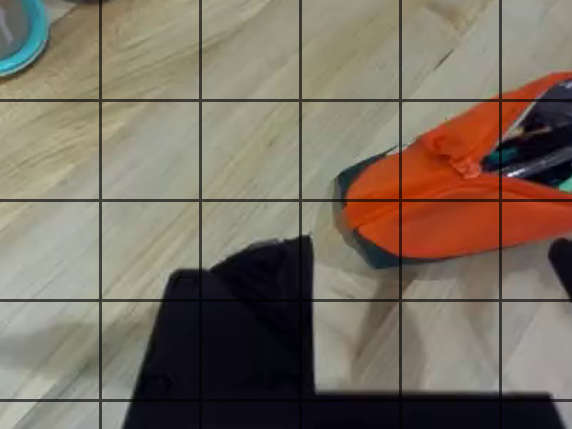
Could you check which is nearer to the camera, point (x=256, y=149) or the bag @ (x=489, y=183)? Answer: The bag @ (x=489, y=183)
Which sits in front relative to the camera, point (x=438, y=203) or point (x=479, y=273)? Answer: Point (x=438, y=203)
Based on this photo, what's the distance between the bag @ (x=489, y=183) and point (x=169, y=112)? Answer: About 22.5 cm
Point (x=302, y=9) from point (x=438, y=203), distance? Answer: About 21.4 cm
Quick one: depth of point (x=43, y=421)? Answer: About 31.0 cm
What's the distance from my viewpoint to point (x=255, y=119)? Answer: About 39.0 cm
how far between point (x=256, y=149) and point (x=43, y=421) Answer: About 21.8 cm
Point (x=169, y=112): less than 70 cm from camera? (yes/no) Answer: Yes
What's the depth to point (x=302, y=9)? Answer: About 42.7 cm
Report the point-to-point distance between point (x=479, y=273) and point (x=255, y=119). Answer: About 20.7 cm
